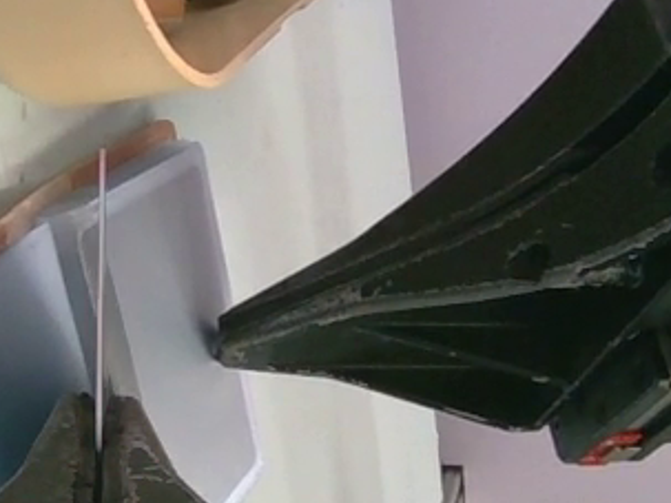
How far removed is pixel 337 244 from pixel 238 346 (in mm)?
229

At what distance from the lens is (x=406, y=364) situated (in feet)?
0.797

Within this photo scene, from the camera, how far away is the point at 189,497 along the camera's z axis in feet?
0.321

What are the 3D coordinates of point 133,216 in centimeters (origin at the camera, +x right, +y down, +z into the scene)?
(-4.5, -0.8, 20.8)

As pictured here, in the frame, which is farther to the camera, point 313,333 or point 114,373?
point 313,333

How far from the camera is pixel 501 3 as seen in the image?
2.248 ft

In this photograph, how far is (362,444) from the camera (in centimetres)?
47.9

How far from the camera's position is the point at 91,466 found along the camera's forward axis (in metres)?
0.107

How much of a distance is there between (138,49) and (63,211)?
0.045 metres

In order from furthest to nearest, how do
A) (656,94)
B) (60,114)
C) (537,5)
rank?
(537,5), (60,114), (656,94)

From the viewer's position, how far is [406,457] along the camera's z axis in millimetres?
590

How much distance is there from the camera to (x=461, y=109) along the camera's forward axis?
2.317 feet

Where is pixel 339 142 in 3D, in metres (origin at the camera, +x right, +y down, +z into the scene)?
(-0.001, -0.052, 0.479)

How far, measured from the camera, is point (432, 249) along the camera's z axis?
0.217 meters

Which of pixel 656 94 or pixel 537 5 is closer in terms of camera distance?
pixel 656 94

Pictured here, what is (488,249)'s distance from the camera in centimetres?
20.8

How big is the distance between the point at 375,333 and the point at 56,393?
0.270ft

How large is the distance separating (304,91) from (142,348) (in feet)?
0.763

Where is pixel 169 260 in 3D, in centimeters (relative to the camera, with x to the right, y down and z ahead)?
(-3.9, 0.2, 22.0)

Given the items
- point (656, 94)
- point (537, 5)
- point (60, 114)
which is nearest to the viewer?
point (656, 94)

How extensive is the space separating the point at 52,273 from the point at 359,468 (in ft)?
1.033

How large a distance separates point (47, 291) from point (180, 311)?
0.150 feet

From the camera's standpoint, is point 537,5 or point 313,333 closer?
point 313,333
